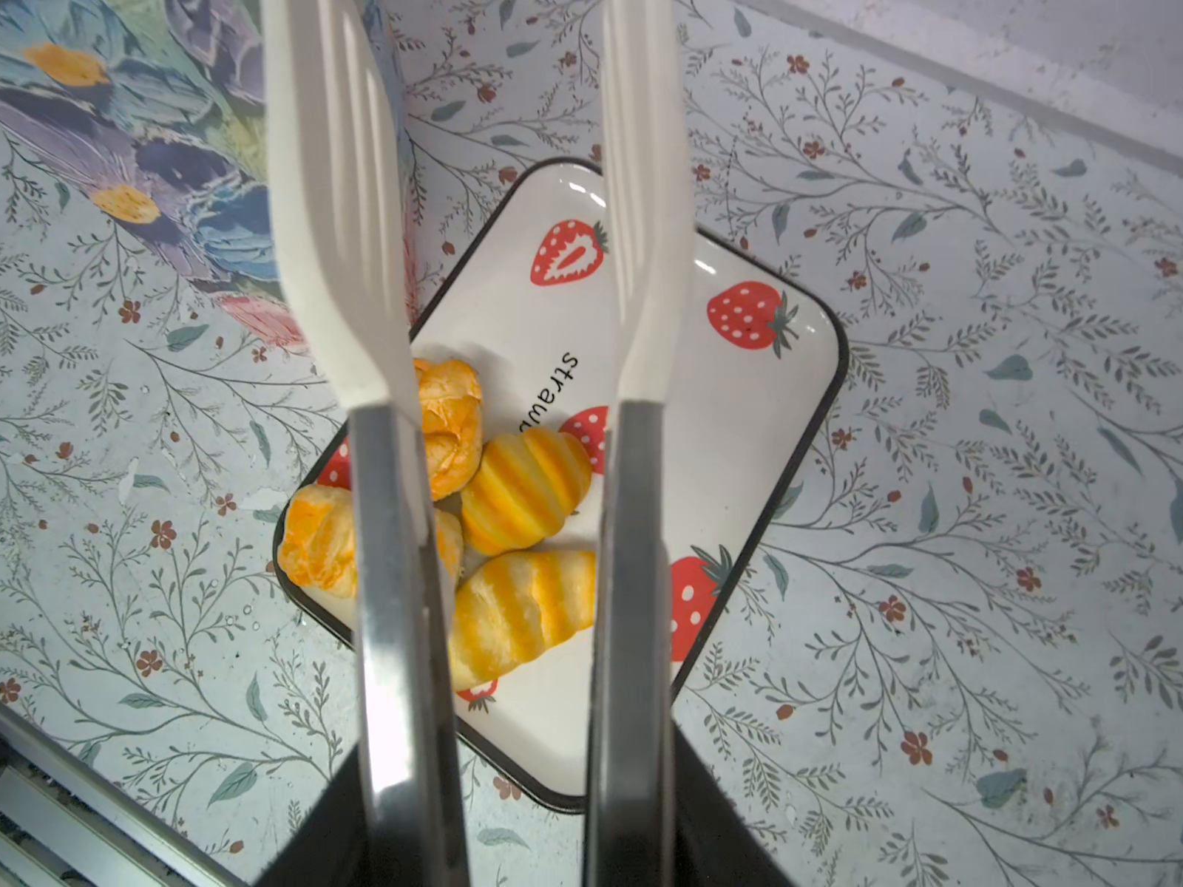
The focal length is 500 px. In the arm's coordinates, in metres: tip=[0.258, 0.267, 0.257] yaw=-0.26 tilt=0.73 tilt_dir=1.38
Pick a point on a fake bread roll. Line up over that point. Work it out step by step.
Fake bread roll: at (526, 602)
Spot straight below the gripper: (542, 621)
Gap right in the picture ~ -0.009 m
Gap up in the picture ~ 0.010 m
Picture right, in the arm's axes = (cos(yaw), sin(yaw)) = (cos(-0.26), sin(-0.26)) = (0.966, -0.257)
Picture up, in the arm's axes = (-sin(yaw), cos(yaw)) = (0.257, 0.966)
Move = gap right * picture right + gap up * picture up = -0.009 * (0.966, -0.257) + 0.010 * (0.257, 0.966) = (-0.006, 0.012) m
Target = tip + move = (0.258, 0.267) + (-0.006, 0.012) = (0.252, 0.279) m
Distance to move = sqrt((-0.006)**2 + 0.012**2) = 0.013 m
Lined up already (within 0.02 m)? 0.013 < 0.02, so yes
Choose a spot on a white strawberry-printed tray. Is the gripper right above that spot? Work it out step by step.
White strawberry-printed tray: at (521, 315)
Spot straight below the gripper: (542, 621)
Gap right in the picture ~ -0.012 m
Gap up in the picture ~ 0.196 m
Picture right, in the arm's axes = (cos(yaw), sin(yaw)) = (cos(-0.26), sin(-0.26)) = (0.966, -0.257)
Picture up, in the arm's axes = (-sin(yaw), cos(yaw)) = (0.257, 0.966)
Move = gap right * picture right + gap up * picture up = -0.012 * (0.966, -0.257) + 0.196 * (0.257, 0.966) = (0.039, 0.192) m
Target = tip + move = (0.258, 0.267) + (0.039, 0.192) = (0.297, 0.459) m
Distance to move = sqrt(0.039**2 + 0.192**2) = 0.196 m
Lined up (within 0.02 m)? 0.196 >= 0.02, so no
